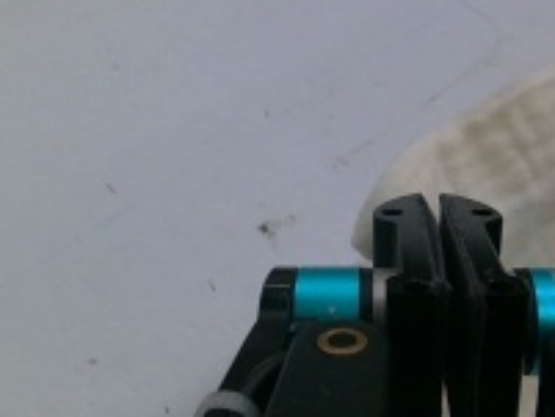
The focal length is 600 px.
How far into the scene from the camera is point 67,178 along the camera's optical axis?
22.4cm

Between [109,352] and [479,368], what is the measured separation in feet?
0.413

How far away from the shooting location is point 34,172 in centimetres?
22.6

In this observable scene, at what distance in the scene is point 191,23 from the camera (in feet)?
0.941

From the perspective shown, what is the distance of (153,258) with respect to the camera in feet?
0.650

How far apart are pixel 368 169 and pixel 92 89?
11.8 cm

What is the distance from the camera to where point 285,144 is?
229 mm

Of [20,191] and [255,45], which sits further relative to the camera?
[255,45]

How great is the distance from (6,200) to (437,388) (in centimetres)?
18.0

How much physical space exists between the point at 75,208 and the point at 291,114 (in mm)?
86

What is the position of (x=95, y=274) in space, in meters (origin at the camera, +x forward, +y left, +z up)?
(0.195, 0.055, -0.020)

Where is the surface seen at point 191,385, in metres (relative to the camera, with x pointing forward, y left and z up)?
(0.168, 0.023, -0.048)

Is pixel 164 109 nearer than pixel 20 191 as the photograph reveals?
No

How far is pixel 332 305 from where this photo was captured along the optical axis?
8.6 cm

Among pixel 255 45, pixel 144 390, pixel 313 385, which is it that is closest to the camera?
pixel 313 385

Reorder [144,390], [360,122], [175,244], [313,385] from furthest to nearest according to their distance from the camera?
[360,122] → [175,244] → [144,390] → [313,385]

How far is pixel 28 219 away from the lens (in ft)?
0.694

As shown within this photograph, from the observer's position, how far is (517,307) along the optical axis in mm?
75

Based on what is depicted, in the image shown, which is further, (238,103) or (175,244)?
(238,103)

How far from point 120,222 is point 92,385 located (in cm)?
5.8

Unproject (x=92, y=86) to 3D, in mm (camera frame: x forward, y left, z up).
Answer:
(257, 73, 49)

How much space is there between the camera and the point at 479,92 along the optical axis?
0.805ft

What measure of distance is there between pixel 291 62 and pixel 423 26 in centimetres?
6.9
